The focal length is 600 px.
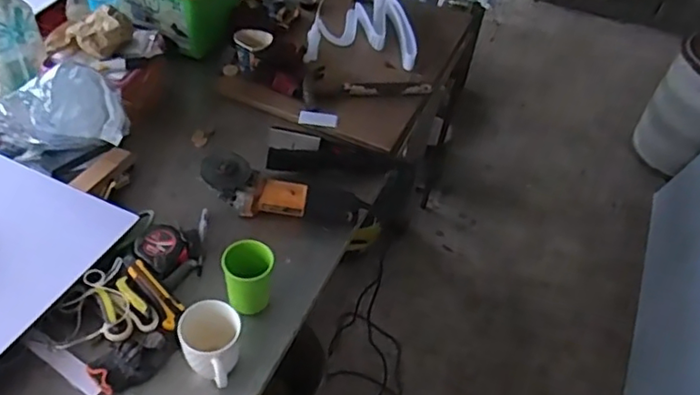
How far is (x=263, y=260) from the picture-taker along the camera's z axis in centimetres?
89.2

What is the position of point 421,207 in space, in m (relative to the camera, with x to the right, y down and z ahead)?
(0.245, 0.034, 2.070)

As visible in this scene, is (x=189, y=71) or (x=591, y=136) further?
(x=591, y=136)

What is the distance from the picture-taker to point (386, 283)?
183.6cm

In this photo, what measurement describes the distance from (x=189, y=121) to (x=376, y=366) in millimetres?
872

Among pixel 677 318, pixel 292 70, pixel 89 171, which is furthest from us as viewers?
pixel 677 318

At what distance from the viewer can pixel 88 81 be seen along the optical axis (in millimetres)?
975

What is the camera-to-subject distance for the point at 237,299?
2.973 feet

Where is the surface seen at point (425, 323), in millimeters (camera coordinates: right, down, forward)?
(223, 376, 1780)

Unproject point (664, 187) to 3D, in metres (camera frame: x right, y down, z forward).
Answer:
(1.101, -0.032, 2.157)

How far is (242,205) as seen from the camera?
1.037 meters

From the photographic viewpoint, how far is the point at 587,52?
2.552m

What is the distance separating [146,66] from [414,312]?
1058 mm

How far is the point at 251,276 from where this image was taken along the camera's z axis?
89.5 centimetres

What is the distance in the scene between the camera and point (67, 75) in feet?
3.155

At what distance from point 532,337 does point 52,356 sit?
1.406m

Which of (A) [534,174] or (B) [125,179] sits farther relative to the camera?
(A) [534,174]

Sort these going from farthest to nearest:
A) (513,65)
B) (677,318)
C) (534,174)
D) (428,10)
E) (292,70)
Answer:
(513,65), (534,174), (677,318), (428,10), (292,70)

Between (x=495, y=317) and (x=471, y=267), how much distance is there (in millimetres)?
195

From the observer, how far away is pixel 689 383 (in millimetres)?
1435

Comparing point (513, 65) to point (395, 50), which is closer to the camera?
point (395, 50)

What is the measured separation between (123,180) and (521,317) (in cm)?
128.3

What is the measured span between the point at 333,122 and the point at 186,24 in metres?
0.401
